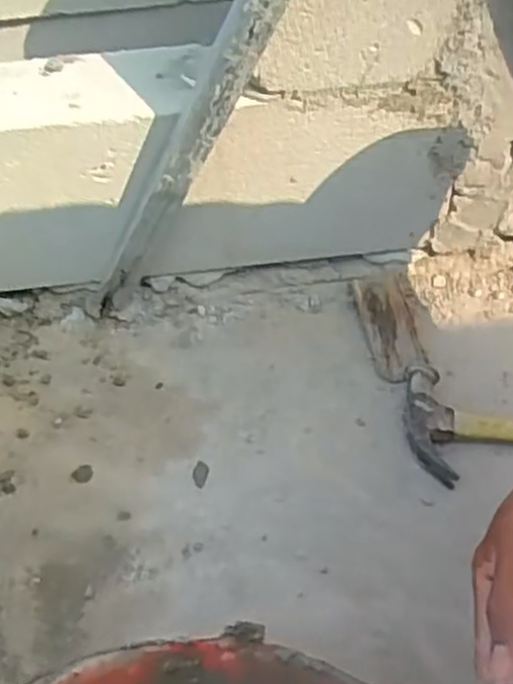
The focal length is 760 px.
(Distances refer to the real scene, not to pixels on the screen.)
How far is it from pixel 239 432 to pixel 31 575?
21.3 cm

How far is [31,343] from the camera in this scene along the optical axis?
770 mm

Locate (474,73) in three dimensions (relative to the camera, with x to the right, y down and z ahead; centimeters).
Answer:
(17.4, -21.4, 60.0)

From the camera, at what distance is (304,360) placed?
747 mm

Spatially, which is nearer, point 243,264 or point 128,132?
point 128,132

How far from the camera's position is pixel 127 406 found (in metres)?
0.723

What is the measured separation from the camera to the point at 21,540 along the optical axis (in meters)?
0.646

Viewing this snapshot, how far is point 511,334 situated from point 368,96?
0.940 feet

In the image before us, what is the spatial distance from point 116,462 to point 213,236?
228 millimetres

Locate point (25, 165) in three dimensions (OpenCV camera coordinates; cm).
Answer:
(-19.3, -14.8, 63.8)

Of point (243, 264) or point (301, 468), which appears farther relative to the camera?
point (243, 264)

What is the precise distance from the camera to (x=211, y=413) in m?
0.717

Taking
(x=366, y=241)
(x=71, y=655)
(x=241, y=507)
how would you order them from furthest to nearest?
(x=366, y=241), (x=241, y=507), (x=71, y=655)

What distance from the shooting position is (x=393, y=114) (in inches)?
24.62

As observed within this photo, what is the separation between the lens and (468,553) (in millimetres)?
621

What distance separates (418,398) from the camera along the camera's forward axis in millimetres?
687

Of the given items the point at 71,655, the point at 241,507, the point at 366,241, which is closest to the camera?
the point at 71,655

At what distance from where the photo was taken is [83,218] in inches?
27.18

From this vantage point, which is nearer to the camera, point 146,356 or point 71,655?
point 71,655

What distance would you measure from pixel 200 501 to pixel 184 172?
0.919ft

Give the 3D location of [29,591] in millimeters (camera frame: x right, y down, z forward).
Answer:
(-183, 201, 624)

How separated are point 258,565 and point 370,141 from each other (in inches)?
14.42

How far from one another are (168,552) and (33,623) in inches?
4.59
